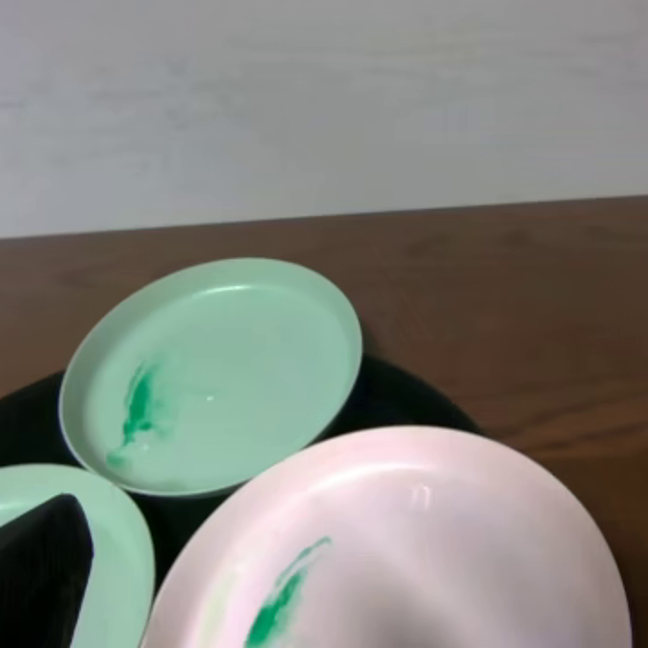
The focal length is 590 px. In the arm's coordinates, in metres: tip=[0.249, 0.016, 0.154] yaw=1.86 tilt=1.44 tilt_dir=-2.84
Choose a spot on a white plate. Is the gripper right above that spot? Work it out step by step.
White plate: at (407, 539)
Going straight down, the gripper lands: below the picture
Gap right in the picture ~ 0.007 m
Gap up in the picture ~ 0.108 m
Picture right, in the arm's axes = (cos(yaw), sin(yaw)) = (cos(1.86), sin(1.86)) = (-0.285, 0.958)
Picture up, in the arm's axes = (-sin(yaw), cos(yaw)) = (-0.958, -0.285)
Move = gap right * picture right + gap up * picture up = 0.007 * (-0.285, 0.958) + 0.108 * (-0.958, -0.285) = (-0.105, -0.024) m
New position = tip + move = (0.249, 0.016) + (-0.105, -0.024) = (0.144, -0.008) m
Distance to move = sqrt((-0.105)**2 + (-0.024)**2) = 0.108 m
Lined up (within 0.02 m)? 0.108 >= 0.02, so no
